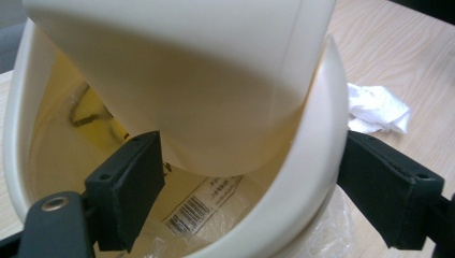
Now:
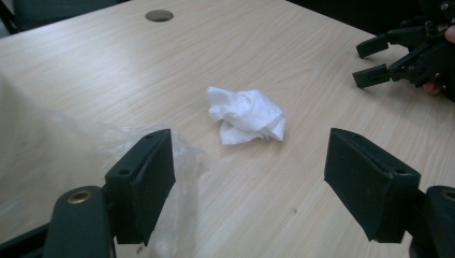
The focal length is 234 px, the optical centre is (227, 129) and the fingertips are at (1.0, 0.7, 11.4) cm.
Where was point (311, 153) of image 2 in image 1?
[429, 147]
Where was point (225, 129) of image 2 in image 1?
[351, 119]
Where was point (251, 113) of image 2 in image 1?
[383, 107]
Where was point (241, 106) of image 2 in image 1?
[370, 100]
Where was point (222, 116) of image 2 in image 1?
[351, 108]
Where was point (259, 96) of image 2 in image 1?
[386, 92]
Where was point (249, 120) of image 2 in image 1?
[380, 113]
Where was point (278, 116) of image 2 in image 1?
[405, 112]
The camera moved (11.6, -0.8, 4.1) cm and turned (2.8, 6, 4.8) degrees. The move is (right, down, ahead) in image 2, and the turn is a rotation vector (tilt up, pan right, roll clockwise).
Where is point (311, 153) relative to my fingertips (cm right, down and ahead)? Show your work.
Same point in image 1: (429, 147)
Lens distortion: small
Without the rotation = (429, 147) rotated by (-2.8, -6, -4.8) degrees = (391, 142)
Disparity in x = 391 - 311 = 80 px
Pixels from centre = 391 - 227 = 164 px
Depth = (focal length * move right - pixels from centre * move ahead) / disparity = (234 * 11.6 - 164 * 4.1) / 80 = (2714.4 - 672.4) / 80 = 2042 / 80 = 25.5 cm
Right of the camera = (x - centre x) * depth / focal length = (311 - 227) * 25.5 / 234 = 9.2 cm
Down from the camera = (y - centre y) * depth / focal length = (153 - 129) * 25.5 / 234 = 2.6 cm
Offset = (right, down, depth) - fingertips = (9.2, 2.6, 25.5) - (1.0, 0.7, 11.4) = (8.2, 1.9, 14.1) cm
Between the fingers? no
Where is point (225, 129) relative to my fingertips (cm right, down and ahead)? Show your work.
Same point in image 1: (351, 119)
Lens distortion: small
Without the rotation = (351, 119) rotated by (-2.8, -6, -4.8) degrees = (320, 122)
Disparity in x = 320 - 225 = 95 px
Pixels from centre = 320 - 227 = 93 px
Depth = (focal length * move right - pixels from centre * move ahead) / disparity = (234 * 11.6 - 93 * 4.1) / 95 = (2714.4 - 381.3) / 95 = 2333.1 / 95 = 24.6 cm
Right of the camera = (x - centre x) * depth / focal length = (225 - 227) * 24.6 / 234 = -0.2 cm
Down from the camera = (y - centre y) * depth / focal length = (129 - 129) * 24.6 / 234 = 0.0 cm
Offset = (right, down, depth) - fingertips = (-0.2, 0.0, 24.6) - (1.0, 0.7, 11.4) = (-1.2, -0.7, 13.2) cm
Between the fingers? no
